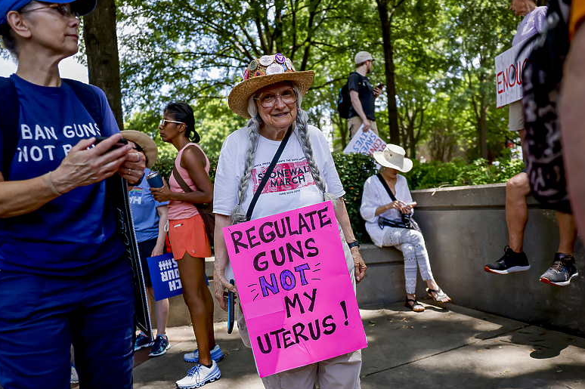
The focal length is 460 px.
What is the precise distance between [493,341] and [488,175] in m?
3.23

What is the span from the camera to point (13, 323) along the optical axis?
68.4 inches

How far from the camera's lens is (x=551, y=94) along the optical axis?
86 centimetres

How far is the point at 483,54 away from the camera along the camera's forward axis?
19.5m

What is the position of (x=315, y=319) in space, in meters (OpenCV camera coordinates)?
(0.13, 0.70, 2.56)

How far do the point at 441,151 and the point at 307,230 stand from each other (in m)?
33.5

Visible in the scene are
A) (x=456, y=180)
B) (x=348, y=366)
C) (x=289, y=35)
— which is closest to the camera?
(x=348, y=366)

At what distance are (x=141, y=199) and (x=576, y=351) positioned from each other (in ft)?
14.6

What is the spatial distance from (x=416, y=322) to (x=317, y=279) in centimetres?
325

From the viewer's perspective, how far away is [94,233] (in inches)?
75.1

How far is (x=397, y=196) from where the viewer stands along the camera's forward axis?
6.23 metres

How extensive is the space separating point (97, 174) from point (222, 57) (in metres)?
12.6

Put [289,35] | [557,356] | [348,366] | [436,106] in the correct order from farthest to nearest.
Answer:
[436,106] > [289,35] > [557,356] > [348,366]

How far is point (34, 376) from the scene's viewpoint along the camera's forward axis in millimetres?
1735

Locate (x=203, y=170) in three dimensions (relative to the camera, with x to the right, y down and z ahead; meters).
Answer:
(-0.82, -0.22, 4.27)

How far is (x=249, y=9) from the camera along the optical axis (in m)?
9.96

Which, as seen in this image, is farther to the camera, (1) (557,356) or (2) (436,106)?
(2) (436,106)

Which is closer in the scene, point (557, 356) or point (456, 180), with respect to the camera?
point (557, 356)

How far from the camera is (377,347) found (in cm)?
463

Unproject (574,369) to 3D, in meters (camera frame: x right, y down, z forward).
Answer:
(2.24, 1.39, 3.66)

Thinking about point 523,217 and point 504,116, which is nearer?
point 523,217

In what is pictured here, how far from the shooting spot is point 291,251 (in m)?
2.58

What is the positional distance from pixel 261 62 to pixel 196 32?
10.4 m
